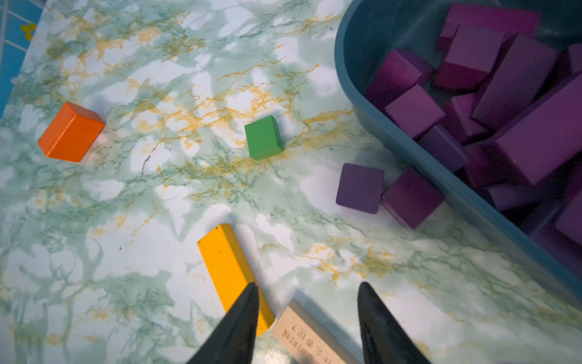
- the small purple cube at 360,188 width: 3.0 cm
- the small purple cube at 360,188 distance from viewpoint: 14.8 cm
